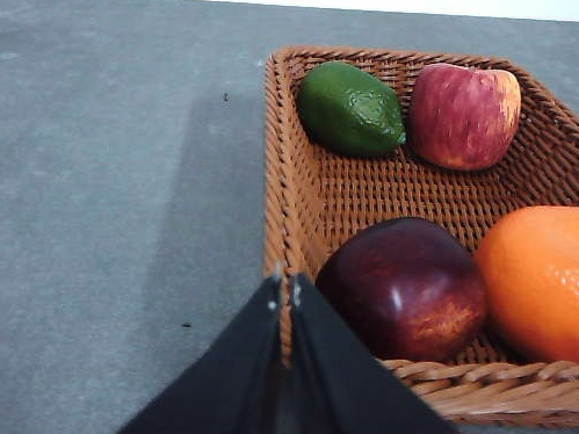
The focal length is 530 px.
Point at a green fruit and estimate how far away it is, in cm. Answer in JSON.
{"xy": [349, 109], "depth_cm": 34.8}
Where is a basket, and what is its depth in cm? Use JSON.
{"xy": [324, 194], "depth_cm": 33.5}
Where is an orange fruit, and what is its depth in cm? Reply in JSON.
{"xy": [563, 269], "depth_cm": 21.0}
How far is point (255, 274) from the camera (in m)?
0.289
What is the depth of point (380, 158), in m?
0.375
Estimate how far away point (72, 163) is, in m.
0.362
